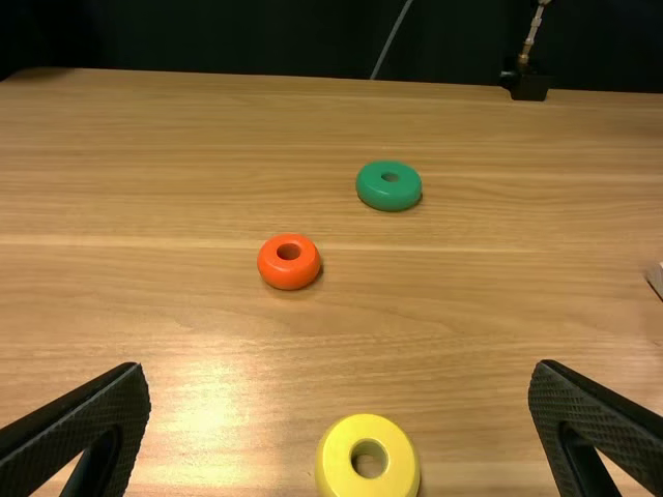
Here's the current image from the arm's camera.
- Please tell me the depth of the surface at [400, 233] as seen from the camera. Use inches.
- Looks like 12.9 in.
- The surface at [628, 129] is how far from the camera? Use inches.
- Maybe 19.5 in.
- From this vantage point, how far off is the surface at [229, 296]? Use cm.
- 27.1 cm or so.
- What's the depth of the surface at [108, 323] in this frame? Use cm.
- The camera is 25.0 cm from the surface at [108, 323].
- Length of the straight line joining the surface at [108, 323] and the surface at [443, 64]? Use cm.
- Roughly 54.8 cm in a straight line.
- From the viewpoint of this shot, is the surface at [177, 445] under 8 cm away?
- Nope
